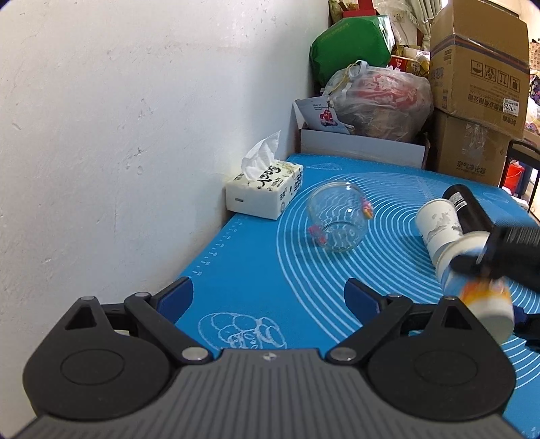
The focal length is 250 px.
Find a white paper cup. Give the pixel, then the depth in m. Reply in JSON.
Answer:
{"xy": [438, 226], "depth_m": 0.263}

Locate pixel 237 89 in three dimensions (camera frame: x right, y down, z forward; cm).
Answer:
(-5.3, -20.7, 36.4)

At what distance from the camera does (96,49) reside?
0.437ft

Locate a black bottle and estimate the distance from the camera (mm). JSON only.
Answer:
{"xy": [467, 210], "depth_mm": 283}

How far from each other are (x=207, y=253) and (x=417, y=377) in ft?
0.954

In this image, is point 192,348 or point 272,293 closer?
point 192,348

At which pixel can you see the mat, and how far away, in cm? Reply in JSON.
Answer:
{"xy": [256, 270], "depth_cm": 28.5}

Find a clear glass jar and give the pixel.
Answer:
(337, 221)

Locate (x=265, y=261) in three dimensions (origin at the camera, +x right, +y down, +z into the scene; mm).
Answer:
(-6, 50, 297)

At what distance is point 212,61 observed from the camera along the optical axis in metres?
0.286

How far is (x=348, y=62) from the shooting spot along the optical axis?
0.671 metres

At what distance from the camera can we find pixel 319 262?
11.50 inches

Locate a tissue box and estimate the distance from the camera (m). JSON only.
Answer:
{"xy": [265, 188], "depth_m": 0.359}

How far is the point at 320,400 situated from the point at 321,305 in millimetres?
202

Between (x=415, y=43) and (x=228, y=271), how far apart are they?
1906 millimetres

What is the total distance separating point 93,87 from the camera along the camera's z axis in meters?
0.146

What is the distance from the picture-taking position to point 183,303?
0.413 ft

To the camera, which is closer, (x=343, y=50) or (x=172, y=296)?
(x=172, y=296)

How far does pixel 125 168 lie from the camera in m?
0.203

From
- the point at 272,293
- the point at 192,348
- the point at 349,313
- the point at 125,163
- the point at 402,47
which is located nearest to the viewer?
the point at 192,348

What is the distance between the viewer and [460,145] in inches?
22.11

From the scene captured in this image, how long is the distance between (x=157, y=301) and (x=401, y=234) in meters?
0.340
